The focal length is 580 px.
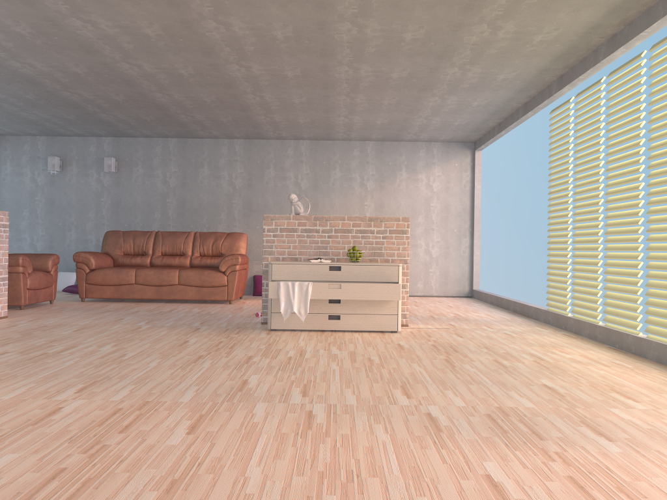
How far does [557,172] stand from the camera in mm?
5769

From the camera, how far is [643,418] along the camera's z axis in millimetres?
2570

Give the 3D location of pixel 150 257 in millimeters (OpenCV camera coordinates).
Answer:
(-2576, 105, 8116)

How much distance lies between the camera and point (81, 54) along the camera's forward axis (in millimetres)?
5249

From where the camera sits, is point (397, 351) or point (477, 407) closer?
point (477, 407)

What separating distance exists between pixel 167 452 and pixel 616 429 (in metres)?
1.80

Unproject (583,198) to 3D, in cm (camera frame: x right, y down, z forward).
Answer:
(224, -46, 517)

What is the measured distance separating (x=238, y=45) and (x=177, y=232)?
3936mm

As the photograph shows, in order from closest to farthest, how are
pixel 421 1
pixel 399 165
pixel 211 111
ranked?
pixel 421 1 < pixel 211 111 < pixel 399 165

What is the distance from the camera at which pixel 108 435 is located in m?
2.22

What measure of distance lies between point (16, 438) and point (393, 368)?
6.85ft

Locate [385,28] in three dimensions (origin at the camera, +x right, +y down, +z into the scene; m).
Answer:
(0.41, -1.74, 4.54)

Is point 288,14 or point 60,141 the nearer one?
point 288,14

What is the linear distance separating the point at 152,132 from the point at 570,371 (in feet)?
23.5

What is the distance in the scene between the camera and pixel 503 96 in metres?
6.45

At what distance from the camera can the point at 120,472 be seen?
1861 millimetres

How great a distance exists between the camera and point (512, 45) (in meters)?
4.86

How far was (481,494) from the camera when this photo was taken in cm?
174

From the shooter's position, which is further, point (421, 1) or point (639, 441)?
point (421, 1)

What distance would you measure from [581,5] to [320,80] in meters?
2.66

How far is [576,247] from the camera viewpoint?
17.5 feet

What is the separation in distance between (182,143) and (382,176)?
10.6 ft

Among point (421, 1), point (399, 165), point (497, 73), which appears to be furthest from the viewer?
point (399, 165)
